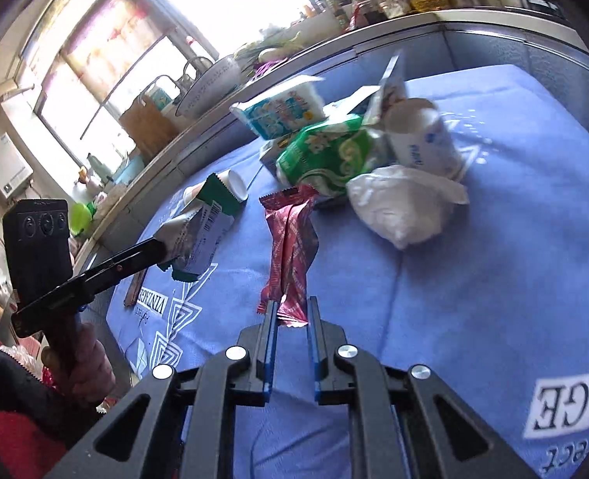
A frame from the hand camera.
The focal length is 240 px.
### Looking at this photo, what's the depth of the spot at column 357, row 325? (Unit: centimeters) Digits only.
15.7

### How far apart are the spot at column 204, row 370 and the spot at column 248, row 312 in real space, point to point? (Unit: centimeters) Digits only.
16.5

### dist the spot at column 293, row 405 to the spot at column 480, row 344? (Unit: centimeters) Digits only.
13.3

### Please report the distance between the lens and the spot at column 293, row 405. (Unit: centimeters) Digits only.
14.3

